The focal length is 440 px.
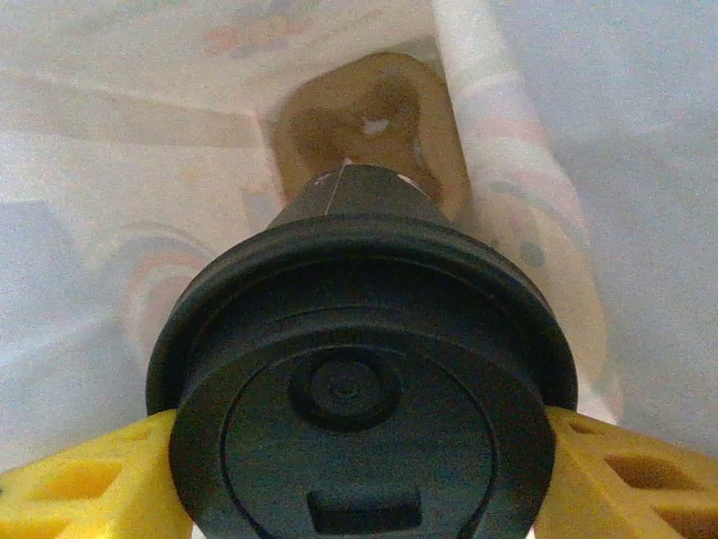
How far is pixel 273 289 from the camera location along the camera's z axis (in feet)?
0.25

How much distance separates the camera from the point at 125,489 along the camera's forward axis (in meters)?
0.06

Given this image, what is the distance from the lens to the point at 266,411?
0.07 m

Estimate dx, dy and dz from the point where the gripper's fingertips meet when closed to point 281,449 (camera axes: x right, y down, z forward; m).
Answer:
(-0.014, -0.004, -0.016)

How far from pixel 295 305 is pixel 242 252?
0.049ft

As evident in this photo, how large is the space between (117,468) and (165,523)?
0.58 inches

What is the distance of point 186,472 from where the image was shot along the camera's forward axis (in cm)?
7.8

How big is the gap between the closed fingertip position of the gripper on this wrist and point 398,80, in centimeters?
20.8

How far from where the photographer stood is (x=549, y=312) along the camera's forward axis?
3.19 inches

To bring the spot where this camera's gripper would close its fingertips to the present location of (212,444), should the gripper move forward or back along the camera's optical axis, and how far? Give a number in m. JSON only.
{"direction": "back", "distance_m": 0.018}

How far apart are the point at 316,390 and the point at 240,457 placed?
0.02 meters

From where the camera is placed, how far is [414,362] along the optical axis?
0.07 meters

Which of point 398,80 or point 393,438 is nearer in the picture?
point 393,438

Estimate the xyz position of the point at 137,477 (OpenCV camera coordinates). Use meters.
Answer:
(-0.033, 0.031, 0.066)

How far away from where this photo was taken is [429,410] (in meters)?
0.07

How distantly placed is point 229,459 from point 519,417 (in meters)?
0.05

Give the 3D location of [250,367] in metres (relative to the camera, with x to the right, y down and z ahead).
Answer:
(-0.016, 0.015, 0.068)

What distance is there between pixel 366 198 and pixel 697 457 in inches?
3.28

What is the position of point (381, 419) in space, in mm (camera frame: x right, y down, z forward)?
(5, 25, 74)

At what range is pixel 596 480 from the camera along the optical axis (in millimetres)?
65

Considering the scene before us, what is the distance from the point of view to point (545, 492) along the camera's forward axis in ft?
0.27

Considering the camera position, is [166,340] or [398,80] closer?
[166,340]

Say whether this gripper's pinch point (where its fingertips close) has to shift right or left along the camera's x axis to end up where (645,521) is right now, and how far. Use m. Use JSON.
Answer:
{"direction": "right", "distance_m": 0.035}

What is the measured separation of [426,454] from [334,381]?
0.02 meters
